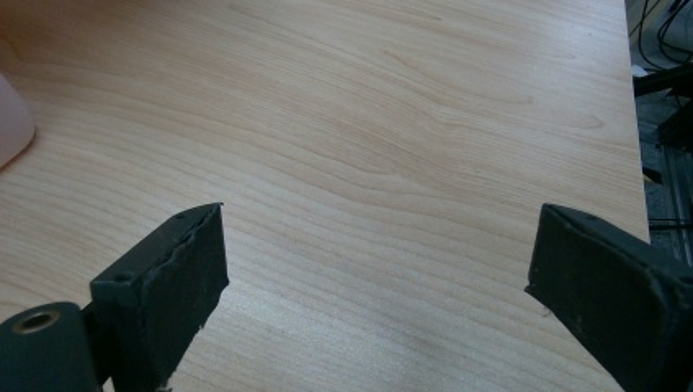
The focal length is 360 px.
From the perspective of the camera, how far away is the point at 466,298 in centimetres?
15.0

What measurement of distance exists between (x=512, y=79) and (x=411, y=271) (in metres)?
0.158

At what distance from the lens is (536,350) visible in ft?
0.463

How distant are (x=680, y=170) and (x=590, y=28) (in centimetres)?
131.8

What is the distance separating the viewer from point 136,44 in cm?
21.6

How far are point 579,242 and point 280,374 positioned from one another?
105 mm

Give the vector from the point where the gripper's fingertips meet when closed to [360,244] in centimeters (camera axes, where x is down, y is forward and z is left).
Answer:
(1.5, 4.6, 0.2)

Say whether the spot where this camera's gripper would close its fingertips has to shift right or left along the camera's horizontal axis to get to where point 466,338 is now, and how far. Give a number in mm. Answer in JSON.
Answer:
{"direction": "right", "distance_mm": 39}

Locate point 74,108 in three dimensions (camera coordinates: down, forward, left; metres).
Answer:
(-0.046, 0.185, 0.142)

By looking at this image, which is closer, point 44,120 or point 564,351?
point 564,351

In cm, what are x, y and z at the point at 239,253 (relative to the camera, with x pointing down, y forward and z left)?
(2.5, 15.1, 4.5)

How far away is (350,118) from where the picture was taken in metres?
0.200

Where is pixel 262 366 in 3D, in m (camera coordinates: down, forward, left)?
(0.062, 0.128, 0.030)

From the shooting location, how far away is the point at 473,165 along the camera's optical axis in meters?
0.190

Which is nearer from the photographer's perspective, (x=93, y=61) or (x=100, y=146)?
(x=100, y=146)

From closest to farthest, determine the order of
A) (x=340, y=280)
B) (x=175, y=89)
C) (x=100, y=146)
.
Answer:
(x=340, y=280) < (x=100, y=146) < (x=175, y=89)

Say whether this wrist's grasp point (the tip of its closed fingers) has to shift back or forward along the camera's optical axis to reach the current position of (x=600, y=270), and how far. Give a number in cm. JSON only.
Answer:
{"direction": "back", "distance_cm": 4.0}

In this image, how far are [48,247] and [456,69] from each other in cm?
23.7

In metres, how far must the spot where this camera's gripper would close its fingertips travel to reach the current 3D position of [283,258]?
0.057

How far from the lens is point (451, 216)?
0.563 feet

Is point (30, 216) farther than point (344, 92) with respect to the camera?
No

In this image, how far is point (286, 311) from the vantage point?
0.459 feet

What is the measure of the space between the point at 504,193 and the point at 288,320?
12.3cm

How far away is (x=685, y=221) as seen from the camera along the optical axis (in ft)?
3.550

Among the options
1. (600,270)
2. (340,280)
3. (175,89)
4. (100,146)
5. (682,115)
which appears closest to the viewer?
(600,270)

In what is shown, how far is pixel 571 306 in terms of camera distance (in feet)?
0.266

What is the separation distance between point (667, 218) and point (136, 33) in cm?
142.6
